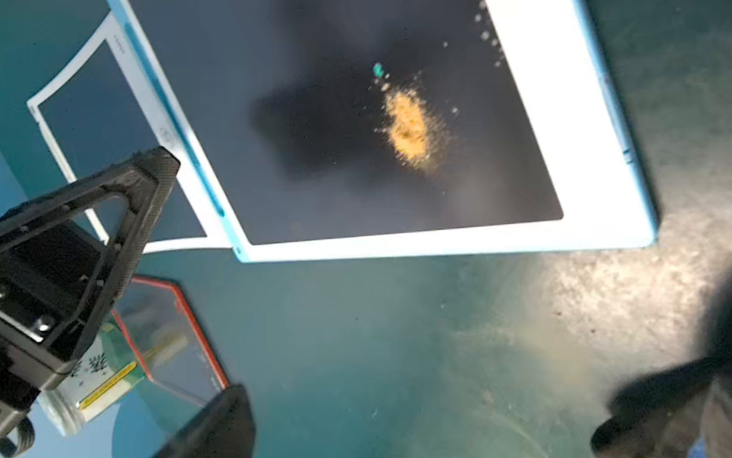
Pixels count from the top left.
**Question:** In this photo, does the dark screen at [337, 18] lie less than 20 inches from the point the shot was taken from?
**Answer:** Yes

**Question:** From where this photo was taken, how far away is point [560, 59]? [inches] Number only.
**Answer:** 5.7

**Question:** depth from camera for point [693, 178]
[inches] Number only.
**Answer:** 5.3

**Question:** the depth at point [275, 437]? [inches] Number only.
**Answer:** 19.7

